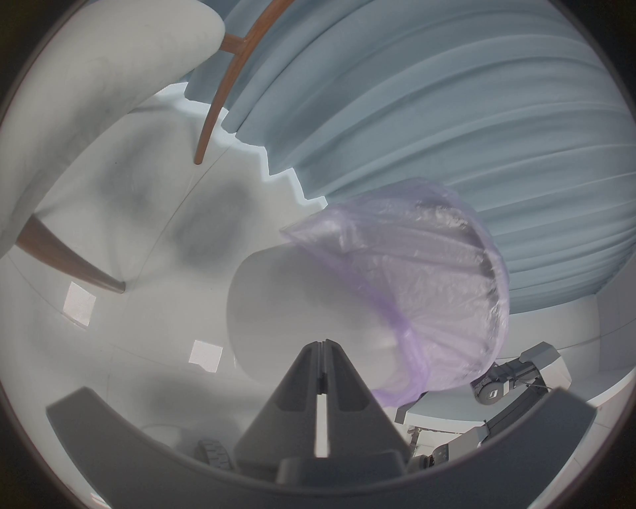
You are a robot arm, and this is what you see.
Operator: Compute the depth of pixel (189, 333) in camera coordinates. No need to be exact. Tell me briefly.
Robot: Pixel (189, 333) is at a depth of 356 millimetres.
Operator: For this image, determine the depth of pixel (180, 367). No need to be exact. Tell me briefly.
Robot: The camera is separated from pixel (180, 367) by 314 millimetres.
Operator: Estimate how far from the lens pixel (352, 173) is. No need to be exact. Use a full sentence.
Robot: Seen from the camera, pixel (352, 173) lies at a depth of 582 millimetres.
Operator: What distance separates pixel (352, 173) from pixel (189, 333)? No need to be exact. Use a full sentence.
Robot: Measured in 3D, the distance from pixel (352, 173) to pixel (189, 333) is 710 millimetres.
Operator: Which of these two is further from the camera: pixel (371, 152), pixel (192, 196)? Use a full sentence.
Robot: Between pixel (192, 196) and pixel (371, 152), the one that lies farther from the camera is pixel (371, 152).
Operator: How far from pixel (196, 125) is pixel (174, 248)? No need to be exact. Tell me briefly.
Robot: The Euclidean distance from pixel (174, 248) to pixel (196, 125) measures 447 millimetres.
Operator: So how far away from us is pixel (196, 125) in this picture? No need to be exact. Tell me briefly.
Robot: The depth of pixel (196, 125) is 439 millimetres.
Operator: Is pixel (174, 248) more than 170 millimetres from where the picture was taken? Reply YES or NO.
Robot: YES
